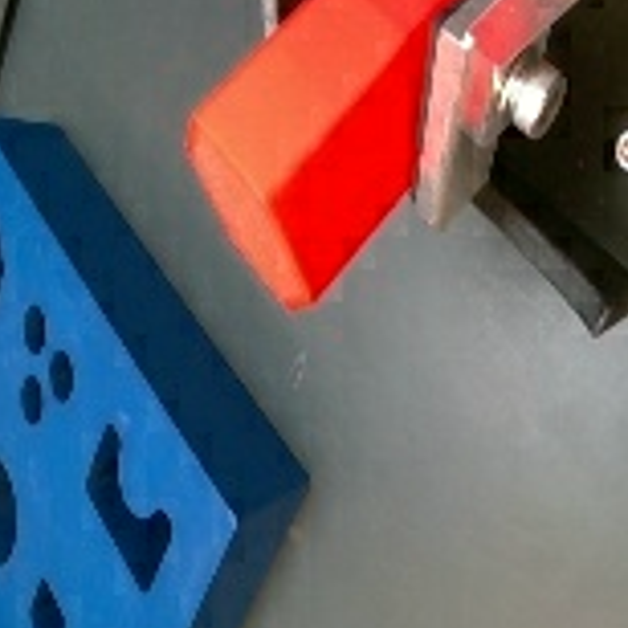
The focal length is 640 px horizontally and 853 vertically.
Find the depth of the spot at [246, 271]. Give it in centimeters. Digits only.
30.3

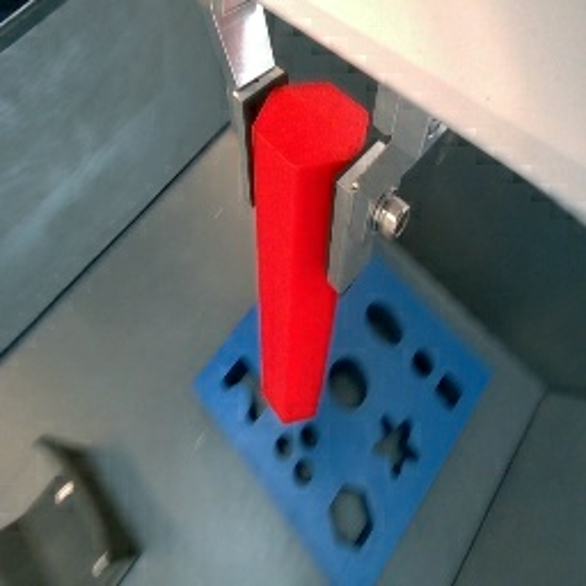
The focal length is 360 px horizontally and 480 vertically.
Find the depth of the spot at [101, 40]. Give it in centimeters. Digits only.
46.7

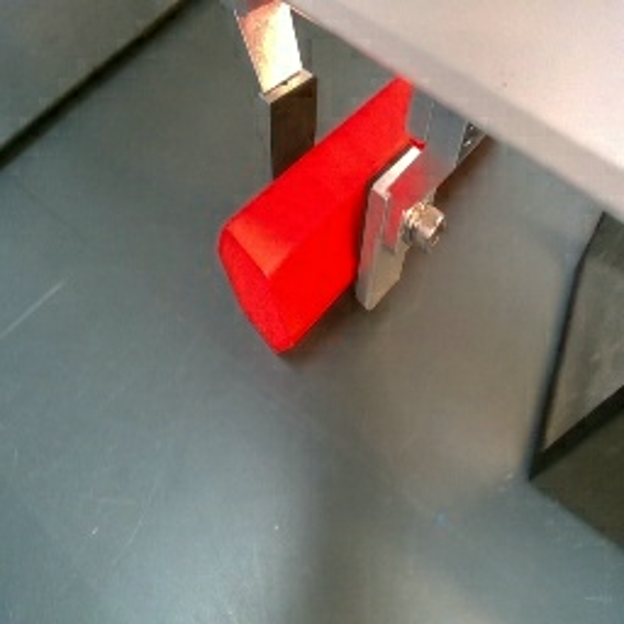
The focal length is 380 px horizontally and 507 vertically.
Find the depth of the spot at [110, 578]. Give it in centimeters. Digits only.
11.3

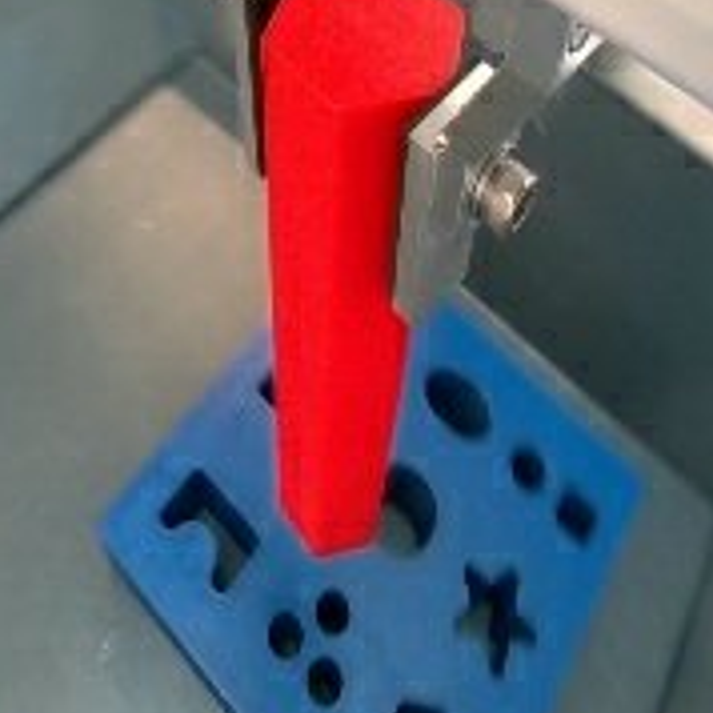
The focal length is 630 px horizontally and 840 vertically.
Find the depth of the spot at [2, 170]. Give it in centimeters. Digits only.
45.6

